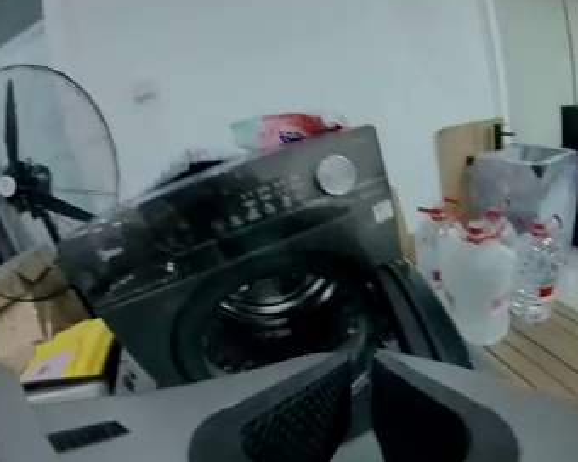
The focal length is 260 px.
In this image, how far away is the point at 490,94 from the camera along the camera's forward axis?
3.878 ft

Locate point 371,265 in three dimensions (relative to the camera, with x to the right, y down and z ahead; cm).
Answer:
(15.7, 6.9, 47.7)

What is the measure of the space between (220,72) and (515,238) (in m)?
1.501

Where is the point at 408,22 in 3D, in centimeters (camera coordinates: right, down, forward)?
(54.3, -108.1, 99.4)

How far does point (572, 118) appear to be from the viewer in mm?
914

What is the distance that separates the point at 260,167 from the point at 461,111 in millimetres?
1435

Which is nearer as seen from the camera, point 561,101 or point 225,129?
point 225,129

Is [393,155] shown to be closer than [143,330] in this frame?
No

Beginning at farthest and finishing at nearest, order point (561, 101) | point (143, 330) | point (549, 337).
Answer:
1. point (561, 101)
2. point (549, 337)
3. point (143, 330)

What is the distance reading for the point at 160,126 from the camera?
1010 mm

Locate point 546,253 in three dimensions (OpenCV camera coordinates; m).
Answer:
(1.053, 0.104, 0.724)

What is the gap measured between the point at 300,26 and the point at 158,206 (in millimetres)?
1043

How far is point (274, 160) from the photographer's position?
0.387 m

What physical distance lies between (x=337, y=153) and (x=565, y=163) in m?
1.392

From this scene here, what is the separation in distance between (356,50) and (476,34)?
2.894 ft

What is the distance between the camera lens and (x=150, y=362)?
0.473 meters

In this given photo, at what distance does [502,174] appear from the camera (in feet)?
3.365

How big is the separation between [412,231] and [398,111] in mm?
665

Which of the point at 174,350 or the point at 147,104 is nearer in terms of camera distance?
the point at 174,350

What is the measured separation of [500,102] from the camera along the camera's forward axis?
1177 millimetres

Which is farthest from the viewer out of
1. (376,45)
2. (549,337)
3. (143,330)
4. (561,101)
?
(561,101)

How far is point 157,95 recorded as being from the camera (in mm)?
969

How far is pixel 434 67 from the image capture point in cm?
108.5
